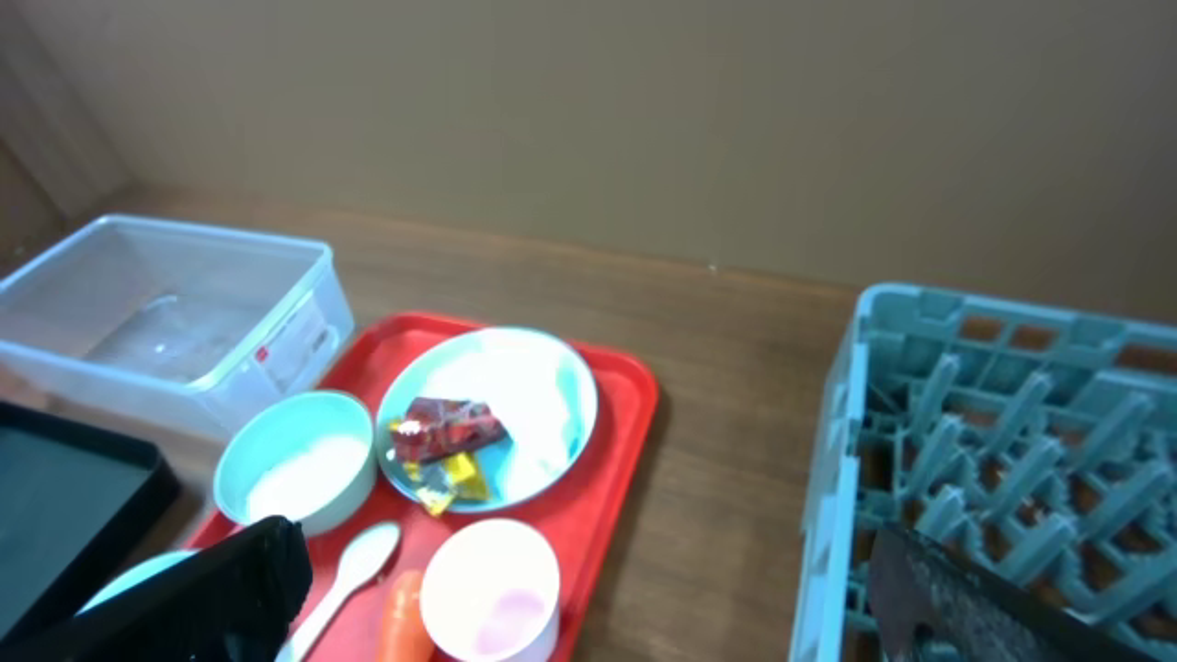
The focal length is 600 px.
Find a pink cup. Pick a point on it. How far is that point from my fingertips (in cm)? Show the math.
Where the fingertips would meet: at (581, 549), depth ≈ 9.5 cm
Pink cup: at (491, 572), depth ≈ 35.8 cm
Forward = object depth − fingertip depth = 35.8 − 9.5 = 26.3 cm
Right of the fingertips ≈ -5.4 cm
Down from the fingertips ≈ 11.1 cm
Distance = √(forward² + right² + down²) = √(26.3² + (-5.4)² + 11.1²) = 29.1 cm
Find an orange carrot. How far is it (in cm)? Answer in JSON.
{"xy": [407, 624], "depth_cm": 36.4}
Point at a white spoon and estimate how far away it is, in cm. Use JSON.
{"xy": [370, 548], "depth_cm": 43.1}
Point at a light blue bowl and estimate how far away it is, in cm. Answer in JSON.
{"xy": [320, 414], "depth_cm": 49.3}
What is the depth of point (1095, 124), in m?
0.421
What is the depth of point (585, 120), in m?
0.563
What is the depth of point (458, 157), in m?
0.651
